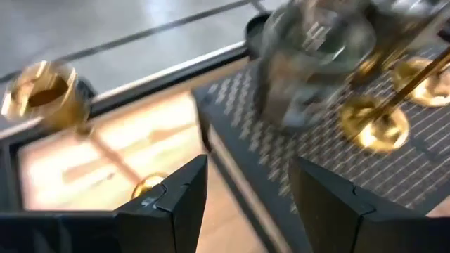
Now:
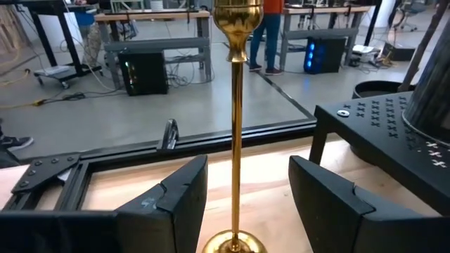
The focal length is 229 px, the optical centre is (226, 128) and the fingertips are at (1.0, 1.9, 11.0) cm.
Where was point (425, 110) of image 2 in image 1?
[265, 108]
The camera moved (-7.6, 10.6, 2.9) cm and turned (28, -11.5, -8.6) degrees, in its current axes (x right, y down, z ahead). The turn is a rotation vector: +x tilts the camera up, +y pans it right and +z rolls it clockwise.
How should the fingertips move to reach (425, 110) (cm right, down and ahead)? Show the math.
Match in image 1: (265, 108)
Lens distortion: small
With the camera's turn undone = (265, 108) rotated by (-28, 11.5, 8.6) degrees = (315, 239)
Disparity in y = 239 - 110 = 129 px
Pixels from centre = 239 - 128 = 111 px
Depth = (focal length * move down - pixels from centre * move ahead) / disparity = (229 * 10.6 - 111 * 2.9) / 129 = (2427.4 - 321.9) / 129 = 2105.5 / 129 = 16.3 cm
Right of the camera ~ 14.4 cm
Down from the camera ~ -1.3 cm
From the fingertips = (right, down, depth) - fingertips = (14.4, -1.3, 16.3) - (1.0, 1.9, 11.0) = (13.4, -3.2, 5.3) cm
Between the fingers? no
